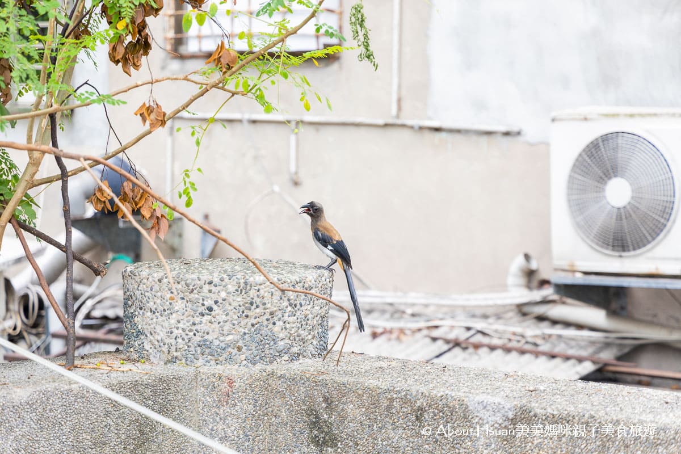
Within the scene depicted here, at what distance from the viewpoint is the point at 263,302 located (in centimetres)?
497

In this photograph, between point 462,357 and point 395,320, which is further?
point 395,320

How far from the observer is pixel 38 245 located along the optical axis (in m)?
14.4

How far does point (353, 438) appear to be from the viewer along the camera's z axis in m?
4.68

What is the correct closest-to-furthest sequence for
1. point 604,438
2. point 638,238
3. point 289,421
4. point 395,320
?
point 604,438
point 289,421
point 638,238
point 395,320

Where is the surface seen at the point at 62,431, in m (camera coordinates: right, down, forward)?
(-0.75, 0.55, 4.25)

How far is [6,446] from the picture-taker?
4086 millimetres

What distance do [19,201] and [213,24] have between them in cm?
1114

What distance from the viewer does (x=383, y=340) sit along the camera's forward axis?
43.1 ft

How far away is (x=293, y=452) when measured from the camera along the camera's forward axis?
16.0 ft

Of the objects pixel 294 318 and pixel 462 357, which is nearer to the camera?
pixel 294 318

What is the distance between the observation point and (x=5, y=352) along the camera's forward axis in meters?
14.1

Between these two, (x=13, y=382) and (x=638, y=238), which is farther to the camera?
(x=638, y=238)

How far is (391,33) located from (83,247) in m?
4.01

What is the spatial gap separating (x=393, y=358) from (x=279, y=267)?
0.52m

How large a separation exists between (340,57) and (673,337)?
15.8 feet

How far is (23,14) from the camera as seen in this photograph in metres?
4.32

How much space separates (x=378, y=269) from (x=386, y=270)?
0.08 meters

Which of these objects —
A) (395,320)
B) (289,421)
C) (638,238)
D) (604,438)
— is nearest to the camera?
(604,438)

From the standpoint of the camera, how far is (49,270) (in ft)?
50.6

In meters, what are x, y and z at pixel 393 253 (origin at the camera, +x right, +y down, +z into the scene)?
(0.54, 0.27, 15.95)

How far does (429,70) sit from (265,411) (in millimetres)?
11026

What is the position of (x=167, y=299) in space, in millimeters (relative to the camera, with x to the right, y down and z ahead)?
(-542, 228, 4930)
